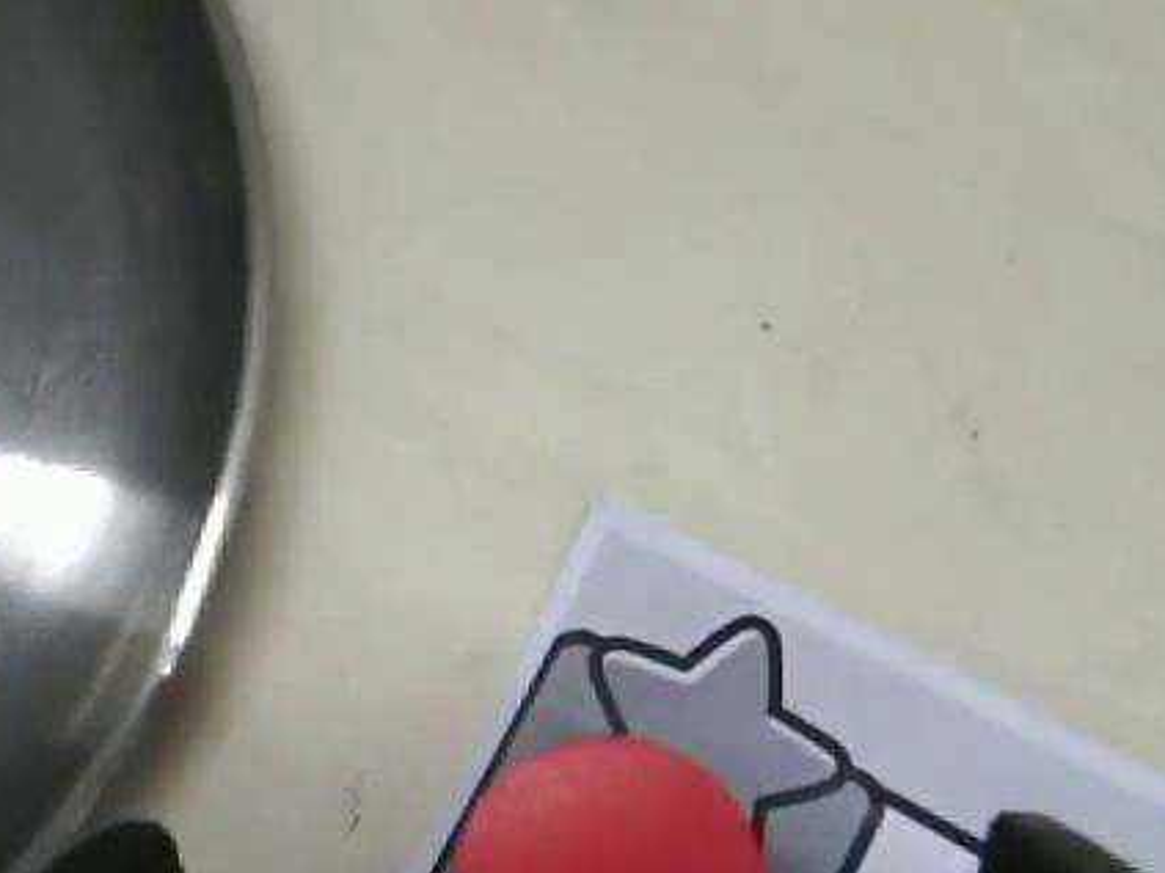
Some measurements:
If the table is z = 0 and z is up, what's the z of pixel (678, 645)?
0 millimetres.

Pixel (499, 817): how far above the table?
54 millimetres.

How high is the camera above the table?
200 millimetres.

